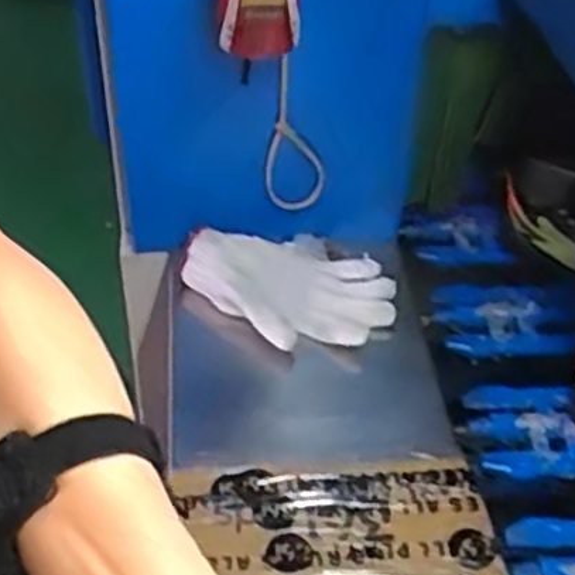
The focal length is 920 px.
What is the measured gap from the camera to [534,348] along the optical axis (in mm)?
904

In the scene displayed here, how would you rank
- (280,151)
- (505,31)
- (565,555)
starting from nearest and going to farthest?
(565,555) → (505,31) → (280,151)

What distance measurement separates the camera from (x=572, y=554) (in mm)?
719

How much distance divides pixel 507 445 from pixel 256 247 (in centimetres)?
29.0

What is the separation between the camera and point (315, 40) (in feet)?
2.781

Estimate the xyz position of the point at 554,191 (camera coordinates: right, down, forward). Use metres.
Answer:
(0.268, -0.097, 0.943)

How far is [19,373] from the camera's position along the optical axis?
0.362m

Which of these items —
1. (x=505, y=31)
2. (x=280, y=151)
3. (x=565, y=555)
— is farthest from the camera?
(x=280, y=151)

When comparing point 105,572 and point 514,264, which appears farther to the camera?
point 514,264

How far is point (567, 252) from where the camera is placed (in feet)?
3.025

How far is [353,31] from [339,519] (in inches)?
16.35

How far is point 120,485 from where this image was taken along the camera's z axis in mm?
348

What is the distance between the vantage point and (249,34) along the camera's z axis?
2.370 feet

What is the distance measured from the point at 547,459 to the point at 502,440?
0.039 meters

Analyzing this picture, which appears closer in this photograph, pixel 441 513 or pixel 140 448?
pixel 140 448

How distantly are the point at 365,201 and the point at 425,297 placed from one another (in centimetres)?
11.6

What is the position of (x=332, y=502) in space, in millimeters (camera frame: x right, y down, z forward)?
(34, 163, 716)

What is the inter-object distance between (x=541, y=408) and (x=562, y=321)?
12.4 cm

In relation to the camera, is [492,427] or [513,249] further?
[513,249]

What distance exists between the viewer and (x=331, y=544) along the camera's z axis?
0.693 meters

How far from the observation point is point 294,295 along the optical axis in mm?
871

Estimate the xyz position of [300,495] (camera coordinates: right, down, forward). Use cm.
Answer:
(0.9, 15.9, 71.9)

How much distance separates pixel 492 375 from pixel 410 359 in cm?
9.0
